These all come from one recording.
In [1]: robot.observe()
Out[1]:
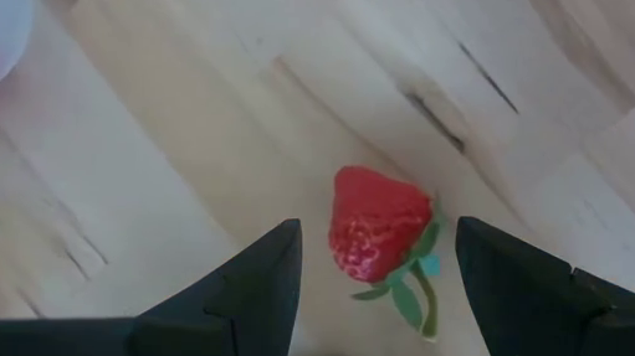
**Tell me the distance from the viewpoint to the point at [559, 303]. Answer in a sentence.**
The camera is 62 millimeters from the point at [559, 303].

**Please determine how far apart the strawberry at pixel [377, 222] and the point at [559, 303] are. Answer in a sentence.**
I'd say 57 millimeters.

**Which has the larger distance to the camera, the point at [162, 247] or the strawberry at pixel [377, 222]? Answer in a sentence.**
The point at [162, 247] is further away.

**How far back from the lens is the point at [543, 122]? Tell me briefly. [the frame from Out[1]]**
123 millimeters or so.

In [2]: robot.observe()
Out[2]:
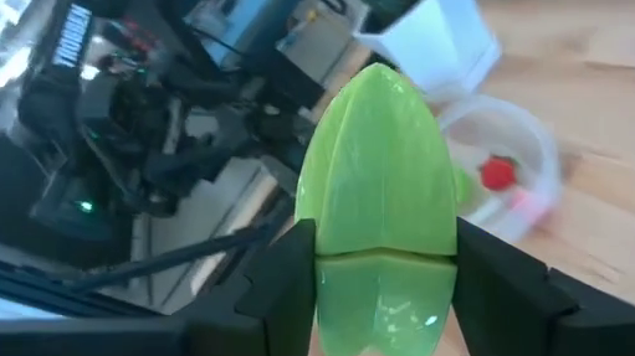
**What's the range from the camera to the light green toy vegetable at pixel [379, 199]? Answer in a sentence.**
I'd estimate 91 millimeters.

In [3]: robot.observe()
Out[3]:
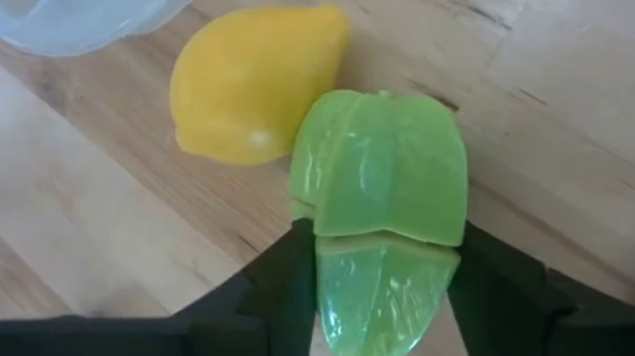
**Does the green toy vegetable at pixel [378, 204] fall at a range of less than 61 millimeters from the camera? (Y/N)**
N

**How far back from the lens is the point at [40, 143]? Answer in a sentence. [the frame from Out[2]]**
Its depth is about 434 millimeters.

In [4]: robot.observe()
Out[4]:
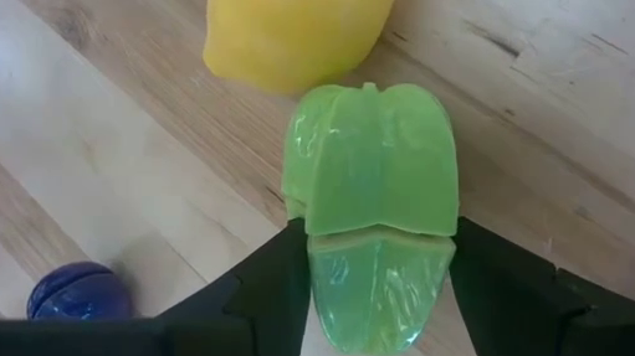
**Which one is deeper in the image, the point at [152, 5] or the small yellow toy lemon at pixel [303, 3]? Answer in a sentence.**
That's the point at [152, 5].

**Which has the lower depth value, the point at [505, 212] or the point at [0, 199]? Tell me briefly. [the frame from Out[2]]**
Looks like the point at [505, 212].

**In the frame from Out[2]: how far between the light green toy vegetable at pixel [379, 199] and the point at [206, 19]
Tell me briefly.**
Close to 1254 millimeters.

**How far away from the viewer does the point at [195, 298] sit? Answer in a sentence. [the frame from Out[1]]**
The camera is 66 millimeters from the point at [195, 298].

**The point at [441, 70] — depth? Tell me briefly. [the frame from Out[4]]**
116 millimeters, roughly.

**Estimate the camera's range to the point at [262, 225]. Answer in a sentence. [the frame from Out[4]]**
It's about 156 millimeters away.

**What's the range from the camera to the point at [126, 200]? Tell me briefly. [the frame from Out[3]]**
Looks like 185 millimeters.

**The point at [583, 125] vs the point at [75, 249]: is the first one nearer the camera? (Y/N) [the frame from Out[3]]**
Y

